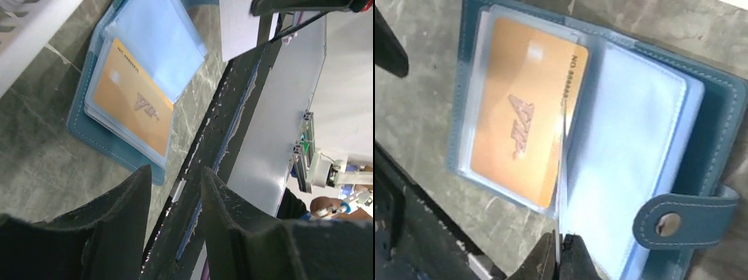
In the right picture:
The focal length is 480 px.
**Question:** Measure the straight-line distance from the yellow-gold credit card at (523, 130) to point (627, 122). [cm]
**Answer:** It comes to 6.5 cm.

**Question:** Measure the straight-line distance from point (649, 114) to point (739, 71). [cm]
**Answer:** It comes to 3.7 cm.

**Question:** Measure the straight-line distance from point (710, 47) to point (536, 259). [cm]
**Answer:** It comes to 11.9 cm.

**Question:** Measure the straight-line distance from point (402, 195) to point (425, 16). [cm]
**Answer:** It comes to 15.1 cm.

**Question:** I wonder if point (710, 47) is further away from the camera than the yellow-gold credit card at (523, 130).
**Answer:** No.

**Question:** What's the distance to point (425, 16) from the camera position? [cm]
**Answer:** Somewhere near 36.2 cm.

